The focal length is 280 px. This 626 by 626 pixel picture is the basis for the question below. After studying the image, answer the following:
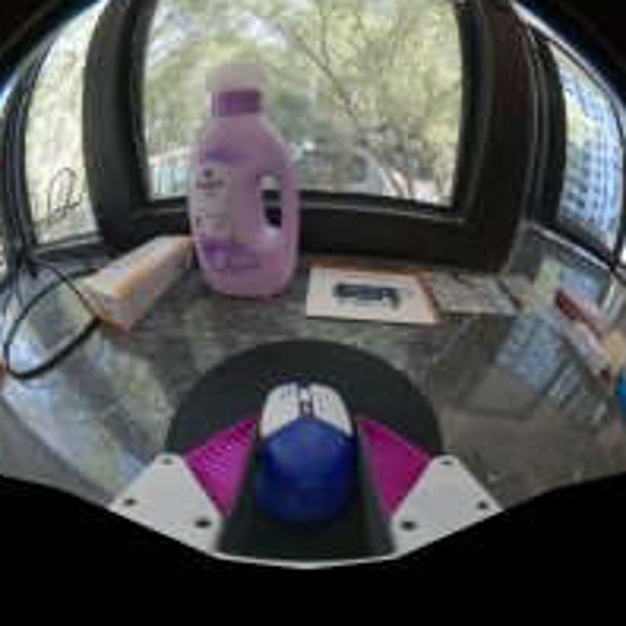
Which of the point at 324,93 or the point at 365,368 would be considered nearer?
the point at 365,368

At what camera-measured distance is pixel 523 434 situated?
0.592 feet

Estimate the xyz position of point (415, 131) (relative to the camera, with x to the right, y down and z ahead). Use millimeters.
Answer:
(157, -276, 330)

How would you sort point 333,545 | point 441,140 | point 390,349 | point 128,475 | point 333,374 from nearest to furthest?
point 333,545 → point 128,475 → point 333,374 → point 390,349 → point 441,140

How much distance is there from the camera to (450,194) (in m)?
0.382

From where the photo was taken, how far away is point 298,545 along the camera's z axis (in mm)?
126

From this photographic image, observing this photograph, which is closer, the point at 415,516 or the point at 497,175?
the point at 415,516

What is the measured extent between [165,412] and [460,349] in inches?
11.68

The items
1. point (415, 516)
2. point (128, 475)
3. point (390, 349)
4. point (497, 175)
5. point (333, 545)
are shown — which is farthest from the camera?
point (497, 175)

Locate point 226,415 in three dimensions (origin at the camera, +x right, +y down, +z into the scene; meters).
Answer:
(-0.069, 0.082, 0.204)

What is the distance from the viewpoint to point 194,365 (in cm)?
24.3

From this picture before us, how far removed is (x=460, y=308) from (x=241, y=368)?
0.277m

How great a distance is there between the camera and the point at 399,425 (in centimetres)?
20.0

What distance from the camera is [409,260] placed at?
411mm

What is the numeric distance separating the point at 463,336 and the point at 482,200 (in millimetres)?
218

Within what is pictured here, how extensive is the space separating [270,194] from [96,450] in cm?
35.8

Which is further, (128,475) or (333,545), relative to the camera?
(128,475)

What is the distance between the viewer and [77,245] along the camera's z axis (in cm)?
41.1

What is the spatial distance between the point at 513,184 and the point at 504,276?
6.87 inches

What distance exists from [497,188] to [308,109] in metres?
0.305

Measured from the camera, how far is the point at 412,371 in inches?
9.72

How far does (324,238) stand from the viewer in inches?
15.60

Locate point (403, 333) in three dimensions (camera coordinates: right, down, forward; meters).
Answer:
(0.097, 0.022, 0.287)
